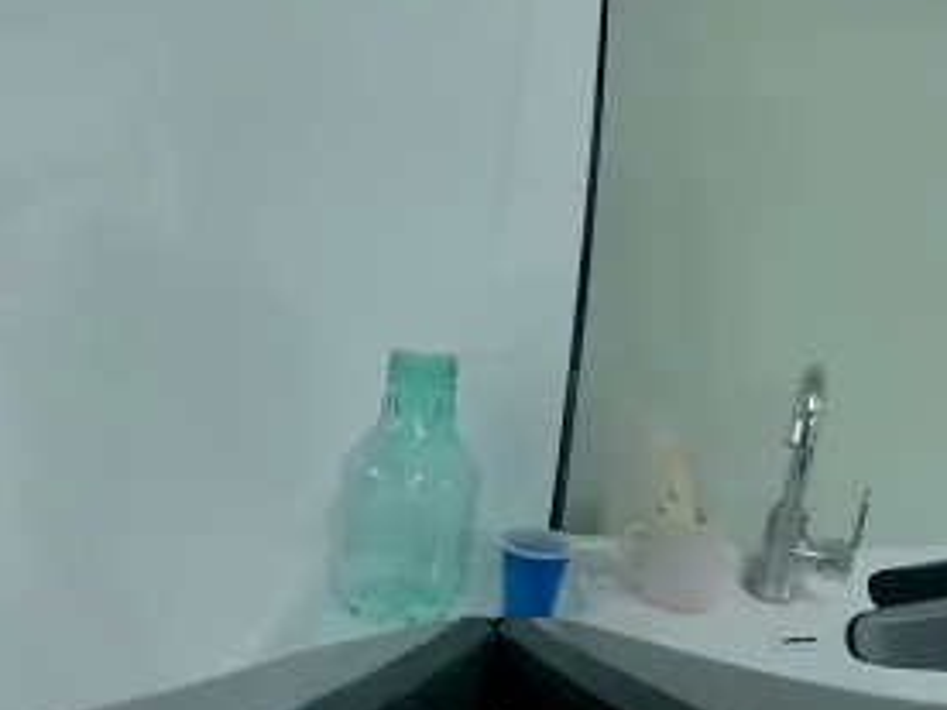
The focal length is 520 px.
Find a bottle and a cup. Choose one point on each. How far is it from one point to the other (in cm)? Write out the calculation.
Bottle: at (406, 509), depth: about 43.3 cm
Cup: at (536, 557), depth: about 45.7 cm
Offset in the image plane: about 12.6 cm
Depth offset = 45.7 - 43.3 = 2.4 cm
Total distance = sqrt(offset in the image plane^2 + depth offset^2) = sqrt(12.6^2 + 2.4^2) = 12.8 cm
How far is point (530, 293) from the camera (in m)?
0.579
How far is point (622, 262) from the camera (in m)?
0.728
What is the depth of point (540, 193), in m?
0.581
